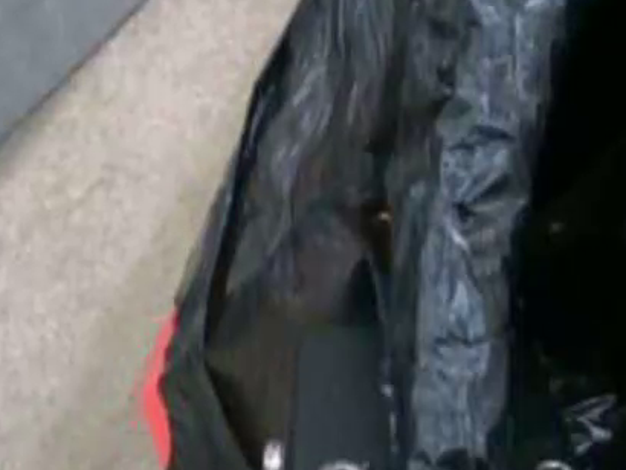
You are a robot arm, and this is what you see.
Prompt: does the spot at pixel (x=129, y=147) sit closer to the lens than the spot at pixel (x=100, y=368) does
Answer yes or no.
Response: No

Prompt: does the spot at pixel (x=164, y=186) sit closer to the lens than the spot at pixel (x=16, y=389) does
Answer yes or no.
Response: No

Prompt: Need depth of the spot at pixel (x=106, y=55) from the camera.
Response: Around 64.0 cm.

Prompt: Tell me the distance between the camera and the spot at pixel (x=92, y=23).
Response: It's roughly 62.3 cm from the lens.

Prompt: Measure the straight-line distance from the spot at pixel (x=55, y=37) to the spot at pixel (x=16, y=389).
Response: About 21.6 cm.

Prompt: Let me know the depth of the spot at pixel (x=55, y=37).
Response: About 59.4 cm.

